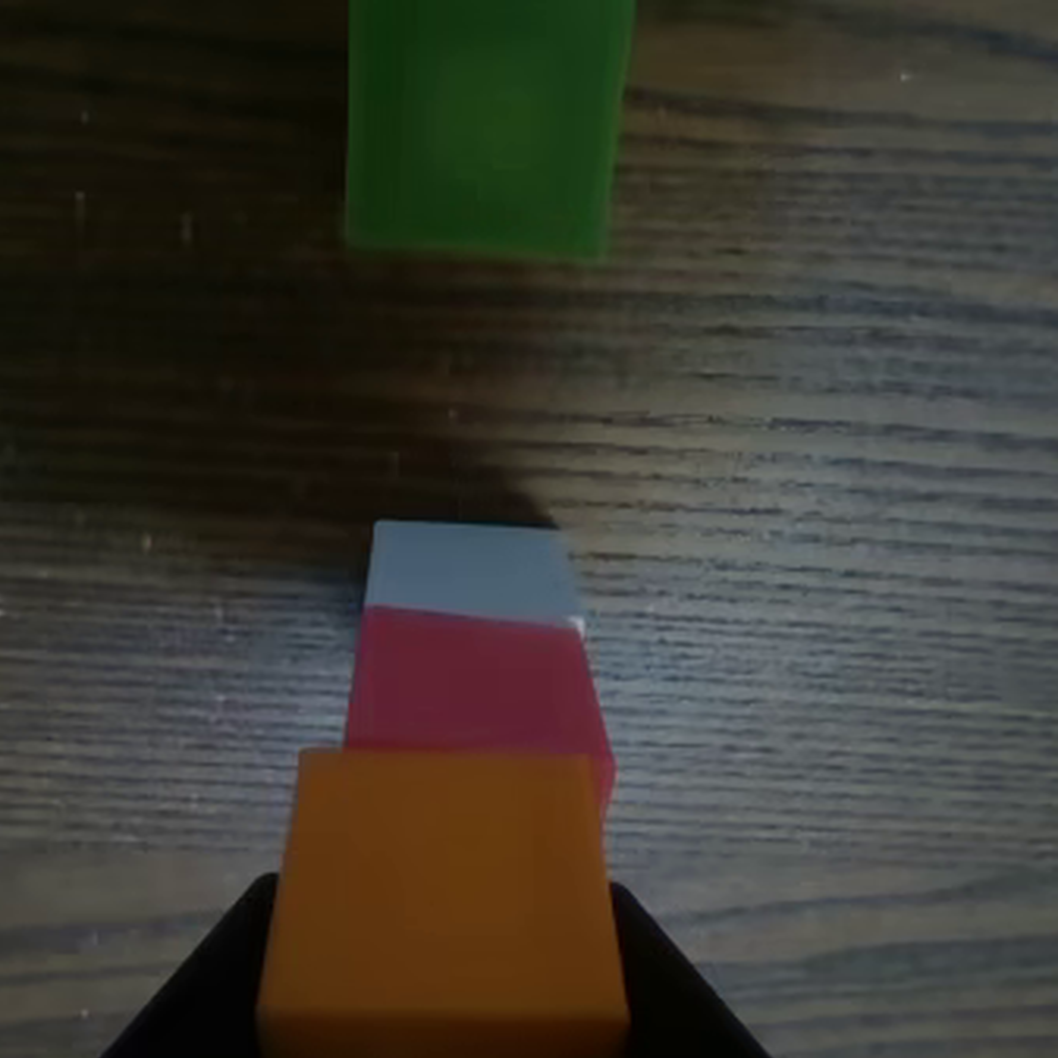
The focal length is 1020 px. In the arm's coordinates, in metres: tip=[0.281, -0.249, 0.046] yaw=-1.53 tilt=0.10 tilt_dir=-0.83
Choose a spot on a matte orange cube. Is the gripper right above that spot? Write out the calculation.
Matte orange cube: pixel (444, 921)
Spot straight below the gripper: (422, 657)
Offset right in the image: about 0.001 m
Offset up in the image: about 0.016 m (measured in the arm's xy plane; from this camera angle, the point appears below the landing spot)
Image right, in the arm's axes = (cos(yaw), sin(yaw)) = (cos(-1.53), sin(-1.53)) = (0.041, -0.999)
Image up, in the arm's axes = (-sin(yaw), cos(yaw)) = (0.999, 0.041)
Move = offset right * image right + offset up * image up = 0.001 * (0.041, -0.999) + 0.016 * (0.999, 0.041) = (0.016, 0.000) m
New position = tip + move = (0.281, -0.249) + (0.016, 0.000) = (0.297, -0.249) m
Distance to move = sqrt(0.016^2 + 0.000^2) = 0.016 m
Lined up (within 0.02 m)? 0.016 < 0.02, so yes
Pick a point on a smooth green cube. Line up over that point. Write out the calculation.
Smooth green cube: pixel (485, 127)
Spot straight below the gripper: (422, 657)
Offset right in the image: about 0.006 m
Offset up in the image: about 0.071 m
Image right, in the arm's axes = (cos(yaw), sin(yaw)) = (cos(-1.53), sin(-1.53)) = (0.041, -0.999)
Image up, in the arm's axes = (-sin(yaw), cos(yaw)) = (0.999, 0.041)
Move = offset right * image right + offset up * image up = 0.006 * (0.041, -0.999) + 0.071 * (0.999, 0.041) = (0.071, -0.003) m
New position = tip + move = (0.281, -0.249) + (0.071, -0.003) = (0.352, -0.252) m
Distance to move = sqrt(0.071^2 + (-0.003)^2) = 0.071 m
Already lined up (within 0.02 m)? 0.071 >= 0.02, so no
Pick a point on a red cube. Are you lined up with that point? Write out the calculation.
Red cube: pixel (481, 698)
Spot straight below the gripper: (422, 657)
Offset right in the image: about 0.006 m
Offset up in the image: about 0.016 m (measured in the arm's xy plane; from this camera angle, the point appears below the landing spot)
Image right, in the arm's axes = (cos(yaw), sin(yaw)) = (cos(-1.53), sin(-1.53)) = (0.041, -0.999)
Image up, in the arm's axes = (-sin(yaw), cos(yaw)) = (0.999, 0.041)
Move = offset right * image right + offset up * image up = 0.006 * (0.041, -0.999) + 0.016 * (0.999, 0.041) = (0.016, -0.005) m
New position = tip + move = (0.281, -0.249) + (0.016, -0.005) = (0.297, -0.254) m
Distance to move = sqrt(0.016^2 + (-0.005)^2) = 0.017 m
Lined up (within 0.02 m)? 0.017 < 0.02, so yes
